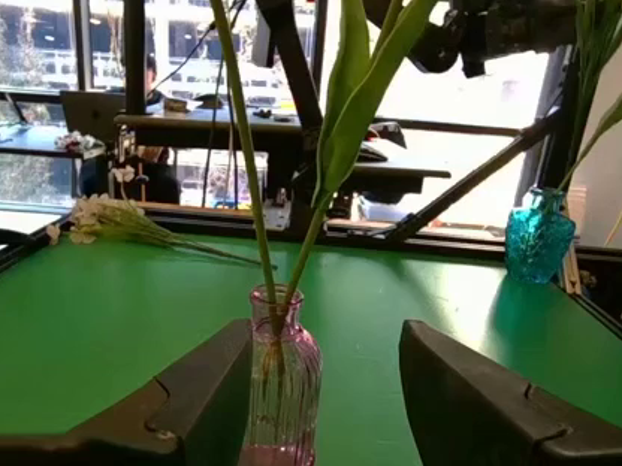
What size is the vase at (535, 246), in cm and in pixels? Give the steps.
Actual size ≈ 13.4 cm
Edge pixels: (527, 280), (551, 188)
Size in the image = √((551 - 527)² + (280 - 188)²) = 95 px
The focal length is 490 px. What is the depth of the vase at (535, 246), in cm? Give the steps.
Distance = focal length × actual size / size in the image = 490 × 13.4 / 95 = 69.1 cm
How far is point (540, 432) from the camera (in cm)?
6.0
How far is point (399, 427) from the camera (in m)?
0.370
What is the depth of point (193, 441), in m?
0.062
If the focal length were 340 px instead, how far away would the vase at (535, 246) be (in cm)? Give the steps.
Distance = focal length × actual size / size in the image = 340 × 13.4 / 95 = 48.0 cm
